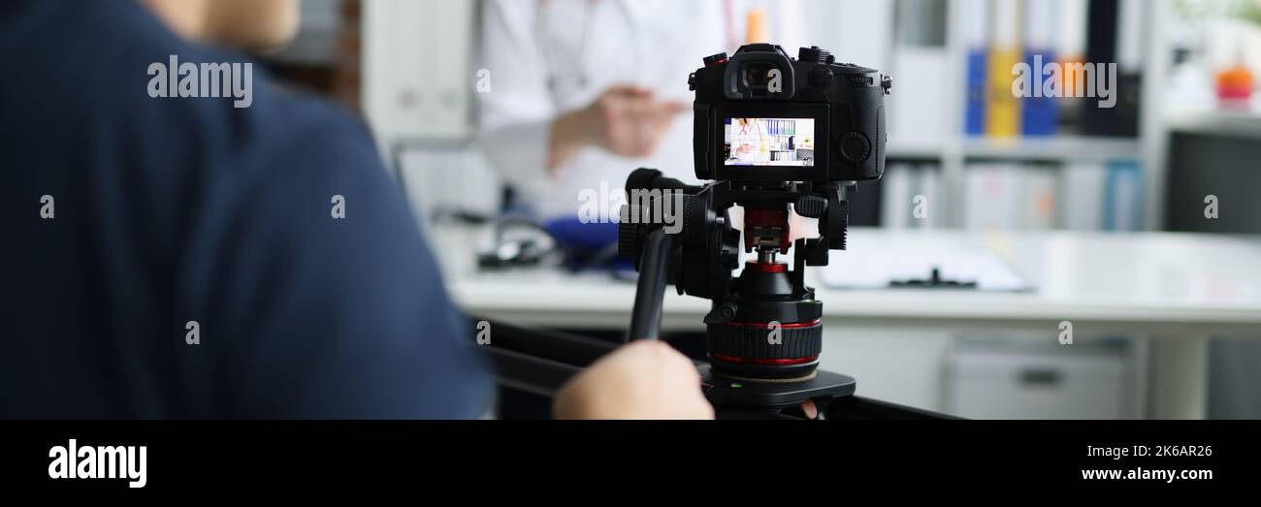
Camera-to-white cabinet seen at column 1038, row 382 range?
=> 342 cm
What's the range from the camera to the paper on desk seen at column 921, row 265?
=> 244 cm
